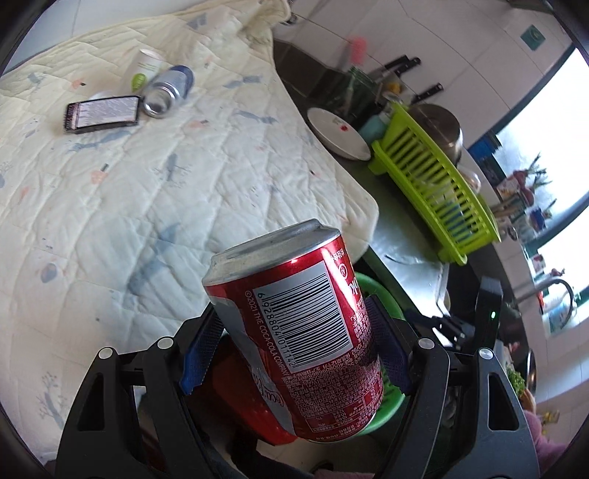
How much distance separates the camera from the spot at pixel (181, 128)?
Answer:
It's 0.286 m away.
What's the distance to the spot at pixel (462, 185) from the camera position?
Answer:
Somewhere near 0.397 m.
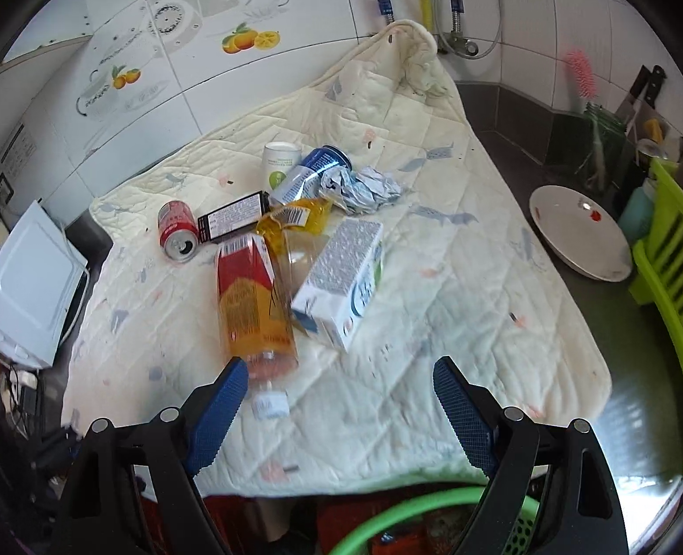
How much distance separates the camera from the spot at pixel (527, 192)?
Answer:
It's 0.351 m away.
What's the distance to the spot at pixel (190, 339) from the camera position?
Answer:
Somewhere near 0.282 m.
